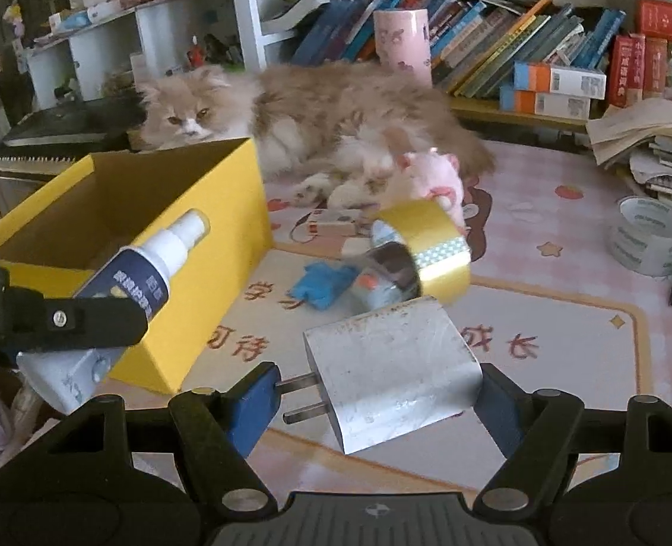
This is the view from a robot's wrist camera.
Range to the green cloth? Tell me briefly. I don't see the green cloth anywhere in the frame.
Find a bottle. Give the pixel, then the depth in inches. 145,275, 7.0 inches
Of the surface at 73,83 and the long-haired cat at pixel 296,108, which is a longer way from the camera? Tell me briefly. Farther: the surface at 73,83
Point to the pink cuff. I can't find the pink cuff in this picture.
